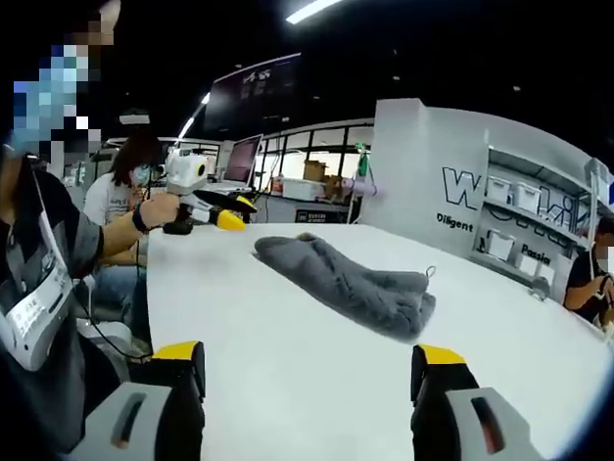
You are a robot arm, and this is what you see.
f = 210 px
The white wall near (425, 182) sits 2556 mm from the camera.
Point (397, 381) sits 159 mm from the camera.
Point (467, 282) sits 507 mm from the camera.
